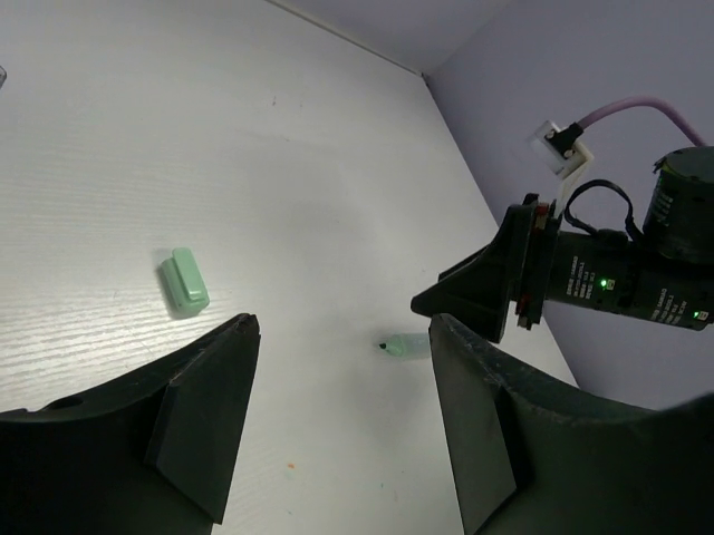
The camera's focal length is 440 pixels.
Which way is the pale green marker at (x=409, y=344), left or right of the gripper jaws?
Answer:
The lateral correction needed for the pale green marker at (x=409, y=344) is to the right.
